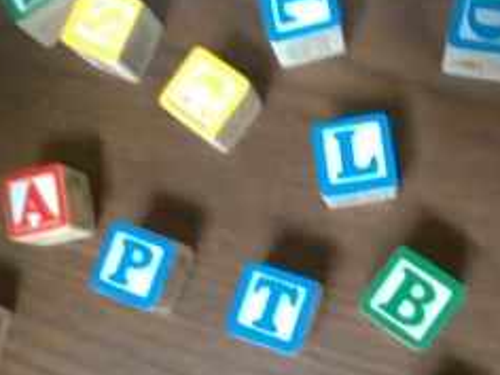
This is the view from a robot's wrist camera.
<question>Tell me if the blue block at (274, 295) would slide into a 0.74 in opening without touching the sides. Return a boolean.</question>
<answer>False</answer>
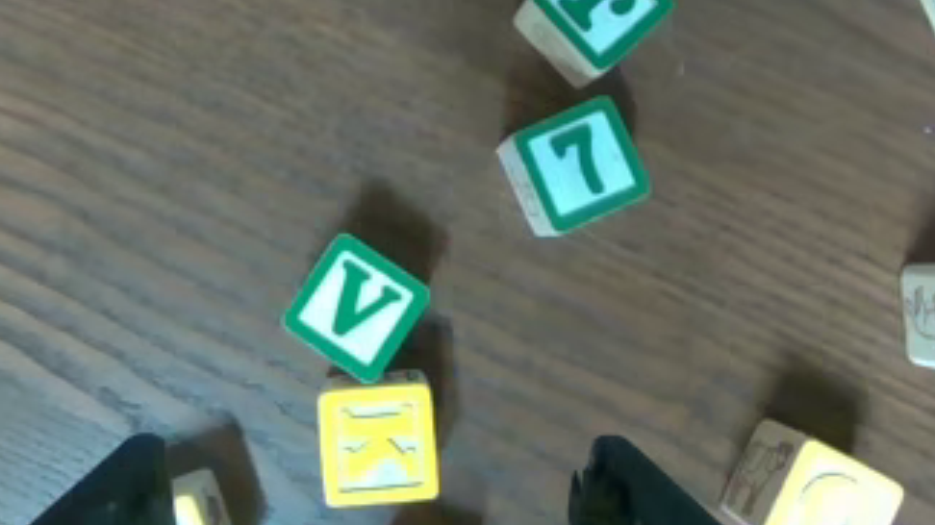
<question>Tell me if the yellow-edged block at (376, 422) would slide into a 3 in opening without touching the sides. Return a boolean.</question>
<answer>True</answer>
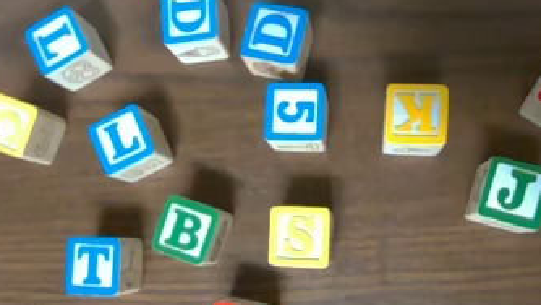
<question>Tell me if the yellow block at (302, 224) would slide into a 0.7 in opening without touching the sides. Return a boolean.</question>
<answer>False</answer>
